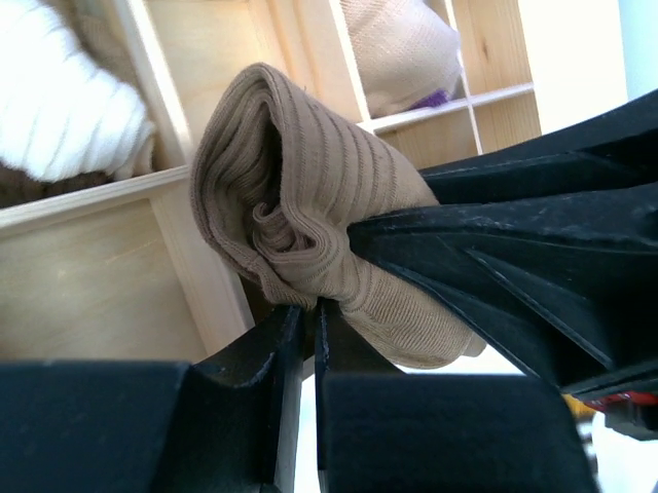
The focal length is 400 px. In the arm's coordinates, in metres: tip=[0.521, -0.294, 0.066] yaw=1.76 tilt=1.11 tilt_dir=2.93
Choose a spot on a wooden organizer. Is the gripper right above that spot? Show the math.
Wooden organizer: pixel (110, 272)
Where the gripper would land: (311, 296)
Offset right in the picture: about -0.061 m
Offset up in the picture: about 0.008 m
Picture right, in the arm's axes = (cos(yaw), sin(yaw)) = (cos(1.76), sin(1.76)) = (-0.188, 0.982)
Picture up, in the arm's axes = (-sin(yaw), cos(yaw)) = (-0.982, -0.188)
Move = offset right * picture right + offset up * picture up = -0.061 * (-0.188, 0.982) + 0.008 * (-0.982, -0.188) = (0.004, -0.061) m
Goal = tip + move = (0.521, -0.294) + (0.004, -0.061) = (0.525, -0.355) m
Distance to move = sqrt(0.004^2 + (-0.061)^2) = 0.061 m
Lined up (within 0.02 m)? 0.061 >= 0.02, so no
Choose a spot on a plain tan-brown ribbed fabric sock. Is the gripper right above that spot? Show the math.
Plain tan-brown ribbed fabric sock: pixel (286, 174)
Where the gripper would land: (311, 296)
Offset right in the picture: about -0.036 m
Offset up in the picture: about 0.032 m
Picture right, in the arm's axes = (cos(yaw), sin(yaw)) = (cos(1.76), sin(1.76)) = (-0.188, 0.982)
Picture up, in the arm's axes = (-sin(yaw), cos(yaw)) = (-0.982, -0.188)
Move = offset right * picture right + offset up * picture up = -0.036 * (-0.188, 0.982) + 0.032 * (-0.982, -0.188) = (-0.025, -0.041) m
Goal = tip + move = (0.521, -0.294) + (-0.025, -0.041) = (0.496, -0.335) m
Distance to move = sqrt((-0.025)^2 + (-0.041)^2) = 0.048 m
Lined up (within 0.02 m)? 0.048 >= 0.02, so no
